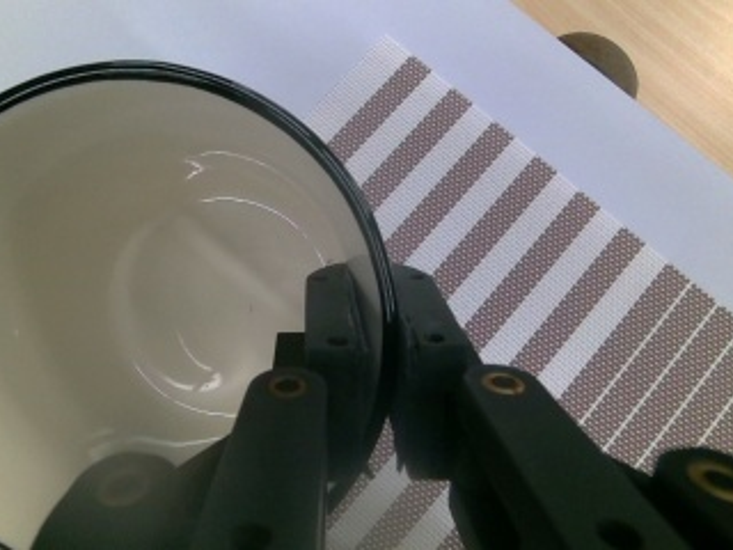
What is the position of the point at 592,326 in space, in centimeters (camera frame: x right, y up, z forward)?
(8.9, -2.0, 20.6)

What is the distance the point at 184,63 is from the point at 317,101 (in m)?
0.061

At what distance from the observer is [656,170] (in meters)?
0.219

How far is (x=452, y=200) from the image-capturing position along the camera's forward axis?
0.685ft

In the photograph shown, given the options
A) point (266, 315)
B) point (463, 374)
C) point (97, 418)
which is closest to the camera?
point (463, 374)

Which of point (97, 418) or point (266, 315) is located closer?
point (97, 418)

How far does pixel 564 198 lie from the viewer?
0.213 meters

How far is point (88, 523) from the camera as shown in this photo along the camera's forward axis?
0.047 m

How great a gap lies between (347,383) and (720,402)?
194 millimetres

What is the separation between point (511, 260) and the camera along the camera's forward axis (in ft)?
0.680

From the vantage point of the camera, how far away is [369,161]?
20.8cm

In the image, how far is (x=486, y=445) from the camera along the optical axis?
63 mm

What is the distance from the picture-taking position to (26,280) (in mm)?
89

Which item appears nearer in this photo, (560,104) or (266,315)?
(266,315)

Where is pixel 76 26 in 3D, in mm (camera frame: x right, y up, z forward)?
(-127, 109, 206)

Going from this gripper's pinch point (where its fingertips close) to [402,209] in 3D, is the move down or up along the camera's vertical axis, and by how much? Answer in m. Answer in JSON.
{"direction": "up", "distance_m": 0.033}

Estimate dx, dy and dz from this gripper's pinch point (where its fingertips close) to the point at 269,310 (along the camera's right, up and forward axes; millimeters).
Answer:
(-30, -5, 49)

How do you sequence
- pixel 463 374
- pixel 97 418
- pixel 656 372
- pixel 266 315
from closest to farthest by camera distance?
pixel 463 374
pixel 97 418
pixel 266 315
pixel 656 372

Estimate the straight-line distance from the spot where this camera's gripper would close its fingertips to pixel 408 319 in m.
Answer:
0.031

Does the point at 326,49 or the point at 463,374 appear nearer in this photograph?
the point at 463,374

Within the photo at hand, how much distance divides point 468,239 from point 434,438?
139 millimetres

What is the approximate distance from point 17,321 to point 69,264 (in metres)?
0.018

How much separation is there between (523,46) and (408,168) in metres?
0.076

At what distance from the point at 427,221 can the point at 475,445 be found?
14.7cm

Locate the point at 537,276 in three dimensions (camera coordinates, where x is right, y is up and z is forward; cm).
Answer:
(6.8, 0.0, 20.7)

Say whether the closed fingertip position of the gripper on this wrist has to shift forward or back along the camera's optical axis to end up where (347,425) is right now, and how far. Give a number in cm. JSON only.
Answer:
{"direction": "back", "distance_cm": 3.8}

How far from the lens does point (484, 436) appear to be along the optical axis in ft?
0.209
